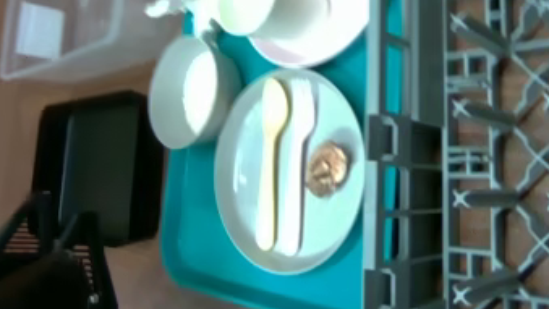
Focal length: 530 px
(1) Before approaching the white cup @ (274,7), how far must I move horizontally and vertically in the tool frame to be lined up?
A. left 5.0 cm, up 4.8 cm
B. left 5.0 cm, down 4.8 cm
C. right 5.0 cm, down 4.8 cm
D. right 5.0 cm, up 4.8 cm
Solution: B
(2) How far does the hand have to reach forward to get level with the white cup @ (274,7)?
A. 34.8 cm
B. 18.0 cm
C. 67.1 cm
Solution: A
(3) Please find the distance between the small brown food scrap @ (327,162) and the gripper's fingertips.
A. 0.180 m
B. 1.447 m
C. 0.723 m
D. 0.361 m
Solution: D
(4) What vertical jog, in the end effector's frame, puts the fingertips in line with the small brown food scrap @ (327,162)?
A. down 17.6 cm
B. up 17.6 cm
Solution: A
